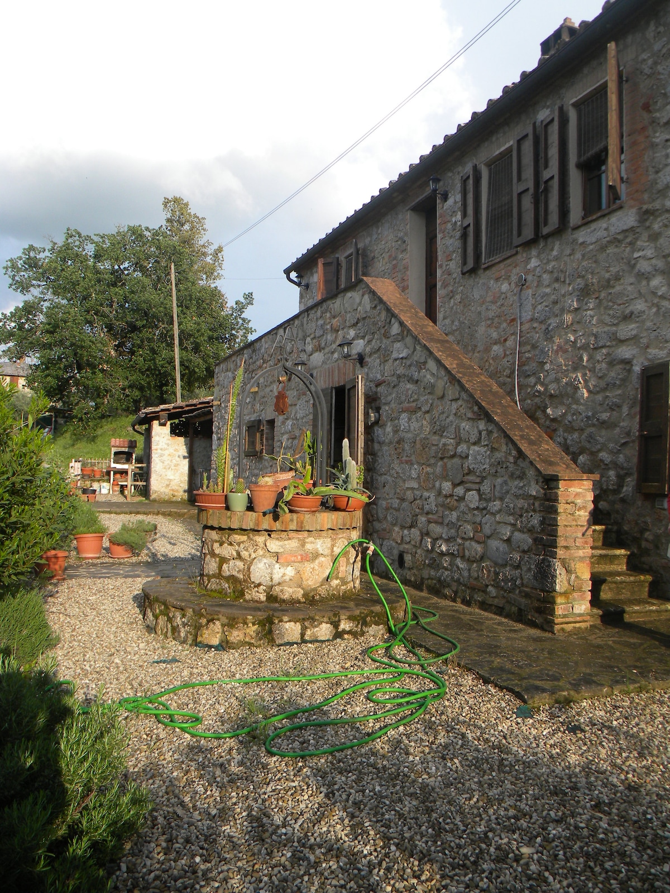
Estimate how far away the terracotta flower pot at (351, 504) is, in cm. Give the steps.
Endpoints: (332, 499), (365, 504)
Real size ~ 26.0 cm
Apparent size = sqrt((365 - 332)**2 + (504 - 499)**2) = 33 px
Focal length ~ 620 px
Distance from the camera = focal length * real size / apparent size = 620 * 26.0 / 33 = 488.5 cm
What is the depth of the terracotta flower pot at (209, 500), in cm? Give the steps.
Endpoints: (194, 499), (225, 502)
Real size ~ 23.1 cm
Apparent size = sqrt((225 - 194)**2 + (502 - 499)**2) = 31 px
Distance from the camera = focal length * real size / apparent size = 620 * 23.1 / 31 = 462.0 cm
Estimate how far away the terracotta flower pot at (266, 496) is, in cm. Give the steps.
Endpoints: (249, 490), (280, 490)
Real size ~ 23.1 cm
Apparent size = 280 - 249 = 31 px
Distance from the camera = focal length * real size / apparent size = 620 * 23.1 / 31 = 462.0 cm
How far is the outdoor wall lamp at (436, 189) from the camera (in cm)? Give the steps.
Endpoints: (431, 176), (446, 201)
Real size ~ 40.5 cm
Apparent size = sqrt((446 - 431)**2 + (201 - 176)**2) = 29 px
Distance from the camera = focal length * real size / apparent size = 620 * 40.5 / 29 = 865.9 cm
